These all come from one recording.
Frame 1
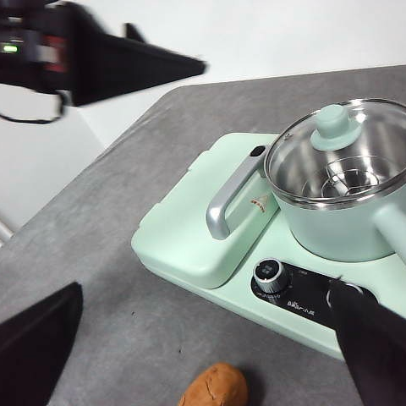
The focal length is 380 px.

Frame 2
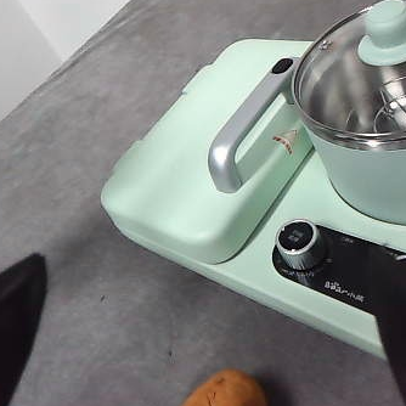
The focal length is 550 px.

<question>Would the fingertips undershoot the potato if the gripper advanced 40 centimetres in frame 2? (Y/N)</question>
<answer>N</answer>
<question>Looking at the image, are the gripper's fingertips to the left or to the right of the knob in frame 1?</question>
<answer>left</answer>
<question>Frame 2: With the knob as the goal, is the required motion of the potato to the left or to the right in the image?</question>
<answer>right</answer>
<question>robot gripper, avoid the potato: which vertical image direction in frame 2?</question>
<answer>up</answer>
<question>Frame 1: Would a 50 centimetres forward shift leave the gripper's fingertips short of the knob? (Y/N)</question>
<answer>N</answer>
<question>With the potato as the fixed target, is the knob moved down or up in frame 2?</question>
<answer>down</answer>
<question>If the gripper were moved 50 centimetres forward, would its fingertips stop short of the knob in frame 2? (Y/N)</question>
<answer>N</answer>
